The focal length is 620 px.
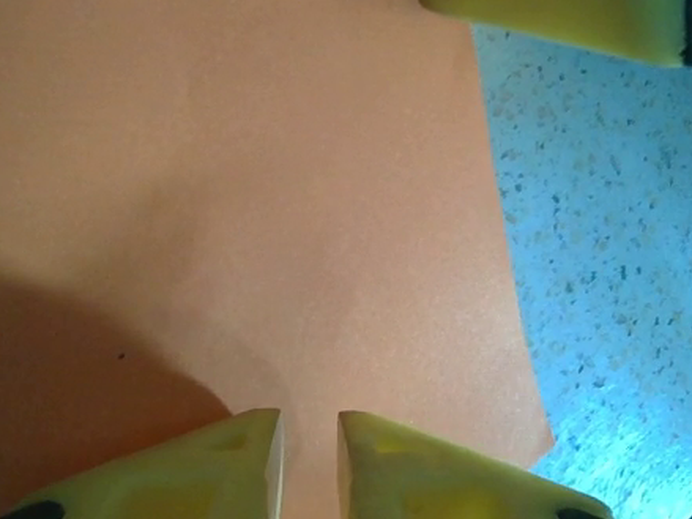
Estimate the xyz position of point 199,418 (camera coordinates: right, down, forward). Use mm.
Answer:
(-23, 25, 98)

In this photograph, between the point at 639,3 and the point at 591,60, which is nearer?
the point at 639,3

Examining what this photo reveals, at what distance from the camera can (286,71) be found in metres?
0.10

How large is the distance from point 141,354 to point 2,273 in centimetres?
2.3

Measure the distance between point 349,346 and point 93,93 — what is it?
0.06 meters

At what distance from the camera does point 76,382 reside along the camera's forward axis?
8.7 cm

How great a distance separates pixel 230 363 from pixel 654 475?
14.4cm

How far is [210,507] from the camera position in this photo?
0.07m

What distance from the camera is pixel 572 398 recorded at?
164mm

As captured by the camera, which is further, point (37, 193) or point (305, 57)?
point (305, 57)

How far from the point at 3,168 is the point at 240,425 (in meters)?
0.05

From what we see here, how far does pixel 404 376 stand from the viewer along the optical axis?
0.12 meters

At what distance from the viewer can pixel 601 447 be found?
6.72 inches

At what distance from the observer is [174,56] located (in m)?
0.09

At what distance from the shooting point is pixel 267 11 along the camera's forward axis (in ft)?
0.32

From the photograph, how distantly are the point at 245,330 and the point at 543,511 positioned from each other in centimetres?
5.2

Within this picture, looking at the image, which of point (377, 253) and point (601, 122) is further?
point (601, 122)

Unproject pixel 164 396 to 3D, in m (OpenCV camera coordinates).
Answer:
(-0.028, 0.021, 0.094)

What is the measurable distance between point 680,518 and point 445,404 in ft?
0.36

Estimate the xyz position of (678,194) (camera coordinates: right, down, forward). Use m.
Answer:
(0.101, -0.020, 0.193)

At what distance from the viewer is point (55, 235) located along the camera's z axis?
3.22 inches

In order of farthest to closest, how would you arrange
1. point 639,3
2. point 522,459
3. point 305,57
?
point 522,459 > point 305,57 > point 639,3

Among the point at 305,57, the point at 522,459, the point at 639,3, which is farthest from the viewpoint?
the point at 522,459
